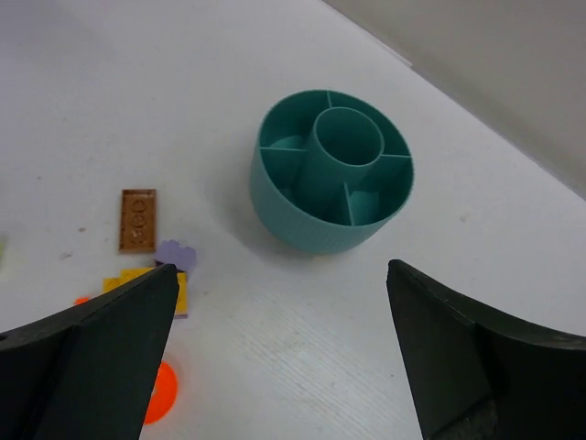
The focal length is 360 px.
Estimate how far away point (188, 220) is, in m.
0.366
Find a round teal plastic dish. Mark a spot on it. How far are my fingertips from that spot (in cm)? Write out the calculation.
Where the fingertips would meet: pixel (282, 269), depth ≈ 14.9 cm
Round teal plastic dish: pixel (332, 167), depth ≈ 29.8 cm
Forward = object depth − fingertip depth = 29.8 − 14.9 = 14.9 cm
Right of the fingertips ≈ 3.6 cm
Down from the fingertips ≈ -6.5 cm
Straight-line distance = √(forward² + right² + down²) = √(14.9² + 3.6² + (-6.5)²) = 16.6 cm
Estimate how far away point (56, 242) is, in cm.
32.6
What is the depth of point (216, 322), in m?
0.331
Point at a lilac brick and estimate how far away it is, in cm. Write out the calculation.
Pixel: (169, 252)
Edges: (156, 248), (194, 263)
Span in the image = √((194 − 156)² + (263 − 248)²) = 41 px
True span ≈ 3.5 cm
Depth = focal length × true span / span in the image = 360 × 3.5 / 41 = 30.7 cm
